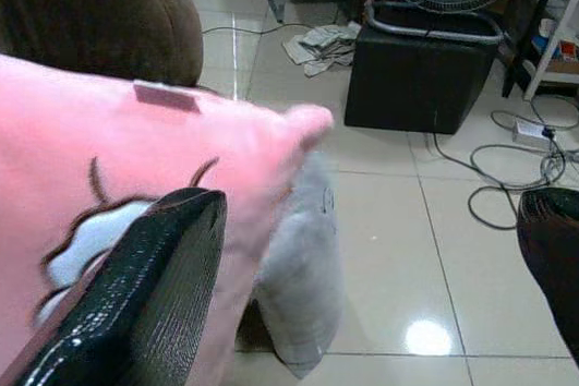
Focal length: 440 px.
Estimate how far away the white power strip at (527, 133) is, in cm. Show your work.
Physical size ≈ 12.6 cm
Endpoints: (512, 129), (550, 140)
Apparent size = √((550 − 512)² + (140 − 129)²) = 40 px
Distance = focal length × physical size ÷ apparent size = 440 × 12.6 ÷ 40 = 138.6 cm
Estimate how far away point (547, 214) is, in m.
0.091
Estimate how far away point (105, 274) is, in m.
0.064
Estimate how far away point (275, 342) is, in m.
0.757
